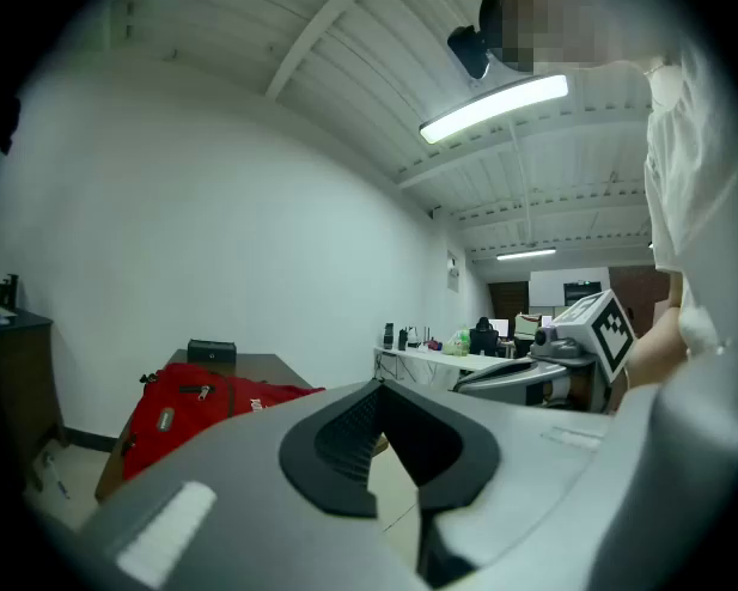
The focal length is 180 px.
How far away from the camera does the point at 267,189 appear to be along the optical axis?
3.471 feet

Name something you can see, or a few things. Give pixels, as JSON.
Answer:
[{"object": "backpack", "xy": [190, 403]}]

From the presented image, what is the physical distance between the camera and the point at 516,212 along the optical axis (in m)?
2.328

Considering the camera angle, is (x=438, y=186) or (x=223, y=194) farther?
(x=438, y=186)

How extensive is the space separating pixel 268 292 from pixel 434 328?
2.125 m

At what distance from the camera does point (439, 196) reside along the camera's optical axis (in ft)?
7.994

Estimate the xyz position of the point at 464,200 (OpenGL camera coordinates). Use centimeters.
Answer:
(148.4, 149.3, -242.7)

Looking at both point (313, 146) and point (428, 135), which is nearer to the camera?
point (428, 135)

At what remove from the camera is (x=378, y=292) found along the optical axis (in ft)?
5.941

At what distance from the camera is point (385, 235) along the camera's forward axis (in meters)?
1.917

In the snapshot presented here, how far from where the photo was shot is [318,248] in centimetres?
135.2

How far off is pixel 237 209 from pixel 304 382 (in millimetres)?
1087

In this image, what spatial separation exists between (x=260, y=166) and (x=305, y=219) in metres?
0.510

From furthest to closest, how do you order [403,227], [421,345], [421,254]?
[421,254], [403,227], [421,345]

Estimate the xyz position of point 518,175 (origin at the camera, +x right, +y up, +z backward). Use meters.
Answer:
(1.898, 1.551, -1.643)

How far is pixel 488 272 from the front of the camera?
4.155 meters

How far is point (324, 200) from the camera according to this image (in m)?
1.386

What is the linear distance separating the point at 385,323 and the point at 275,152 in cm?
182.1
